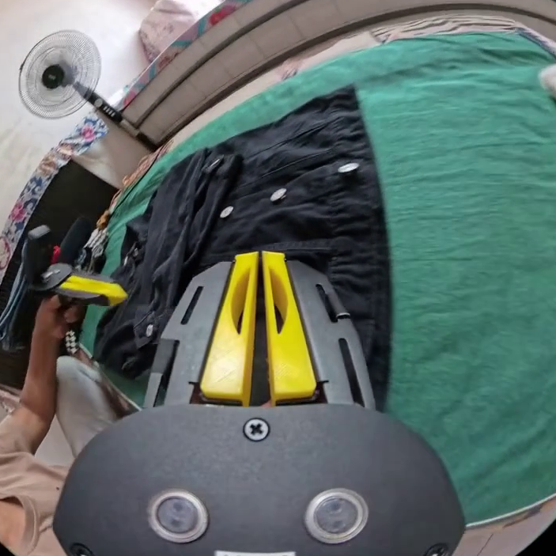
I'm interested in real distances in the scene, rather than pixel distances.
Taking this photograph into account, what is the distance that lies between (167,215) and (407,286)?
38.48 inches

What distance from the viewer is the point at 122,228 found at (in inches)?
58.29

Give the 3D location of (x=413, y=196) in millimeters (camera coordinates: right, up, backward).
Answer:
(280, 161, -391)

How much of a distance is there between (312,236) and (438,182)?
0.303 meters

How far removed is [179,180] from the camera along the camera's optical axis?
38.59 inches

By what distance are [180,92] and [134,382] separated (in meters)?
3.078

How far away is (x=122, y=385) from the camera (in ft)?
2.260

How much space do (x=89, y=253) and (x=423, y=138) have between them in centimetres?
210.2

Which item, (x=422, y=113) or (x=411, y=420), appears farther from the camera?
(x=422, y=113)

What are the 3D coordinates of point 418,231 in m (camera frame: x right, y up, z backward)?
(0.267, 0.084, -0.368)

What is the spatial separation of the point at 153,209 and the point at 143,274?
1.395 feet

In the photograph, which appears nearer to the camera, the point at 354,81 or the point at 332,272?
the point at 332,272

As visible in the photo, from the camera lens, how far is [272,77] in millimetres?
1061

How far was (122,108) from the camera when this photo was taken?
6.722 ft

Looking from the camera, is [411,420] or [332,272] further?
[332,272]

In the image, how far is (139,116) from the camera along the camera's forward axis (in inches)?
88.04

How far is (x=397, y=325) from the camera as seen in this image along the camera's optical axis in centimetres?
33.9

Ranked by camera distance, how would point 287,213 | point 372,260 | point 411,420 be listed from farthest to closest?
point 287,213
point 372,260
point 411,420

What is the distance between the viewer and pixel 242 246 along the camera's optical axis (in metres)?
0.587

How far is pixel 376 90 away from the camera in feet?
1.752

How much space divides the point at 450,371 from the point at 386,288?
0.179m

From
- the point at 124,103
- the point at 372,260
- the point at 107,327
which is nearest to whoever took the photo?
the point at 372,260

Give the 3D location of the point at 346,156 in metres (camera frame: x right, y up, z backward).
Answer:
(0.175, 0.300, -0.491)
